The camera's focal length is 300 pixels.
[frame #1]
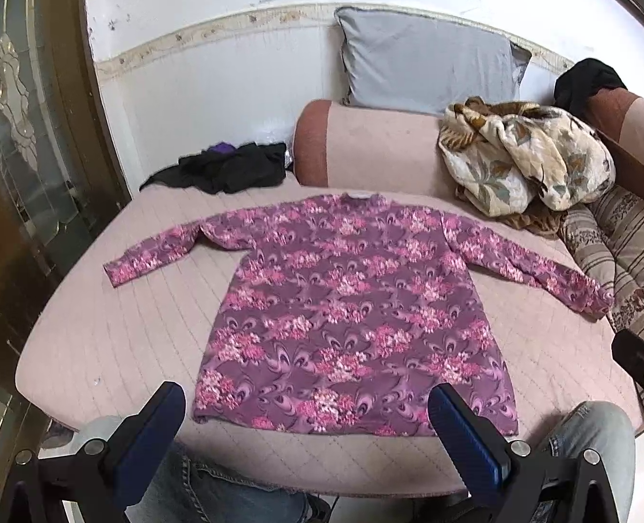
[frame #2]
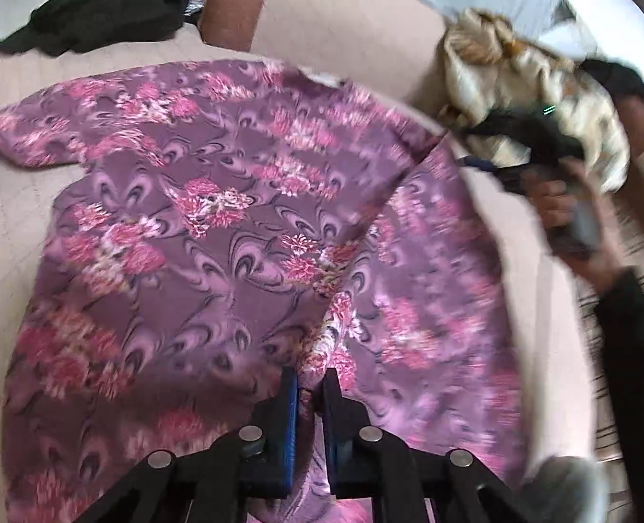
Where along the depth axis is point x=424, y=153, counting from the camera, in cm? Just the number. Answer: 35.3
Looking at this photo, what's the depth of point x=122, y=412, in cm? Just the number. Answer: 11.4
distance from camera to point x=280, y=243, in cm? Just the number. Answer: 21.8
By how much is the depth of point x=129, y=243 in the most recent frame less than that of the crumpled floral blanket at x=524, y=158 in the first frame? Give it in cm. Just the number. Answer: 40.4
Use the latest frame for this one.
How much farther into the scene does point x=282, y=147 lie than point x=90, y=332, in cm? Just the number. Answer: 13.5
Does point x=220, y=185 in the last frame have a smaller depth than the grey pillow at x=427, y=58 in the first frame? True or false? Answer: true
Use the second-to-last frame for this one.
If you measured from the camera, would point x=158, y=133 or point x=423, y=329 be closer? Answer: point x=423, y=329
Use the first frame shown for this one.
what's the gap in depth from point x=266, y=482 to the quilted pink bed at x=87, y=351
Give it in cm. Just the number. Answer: 10.4
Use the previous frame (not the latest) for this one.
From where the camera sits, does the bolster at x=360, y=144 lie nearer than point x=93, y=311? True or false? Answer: false
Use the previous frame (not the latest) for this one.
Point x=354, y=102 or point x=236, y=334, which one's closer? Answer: point x=236, y=334
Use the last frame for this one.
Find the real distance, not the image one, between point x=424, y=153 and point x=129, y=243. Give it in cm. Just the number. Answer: 34.6
